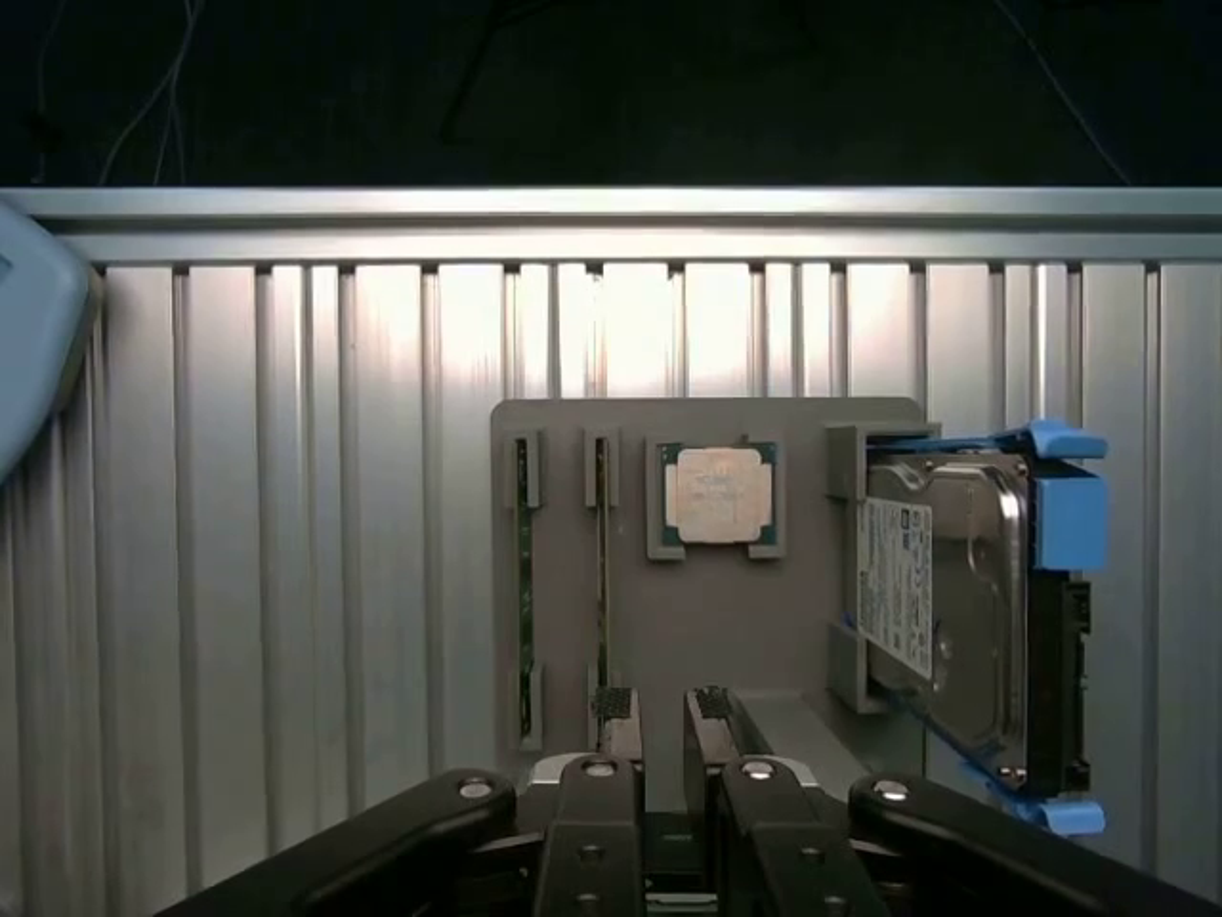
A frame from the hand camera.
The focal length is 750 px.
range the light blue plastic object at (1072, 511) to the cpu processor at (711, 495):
15.9 cm.
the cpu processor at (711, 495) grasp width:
5.1 cm.
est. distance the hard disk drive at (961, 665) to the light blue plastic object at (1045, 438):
8.2 cm.
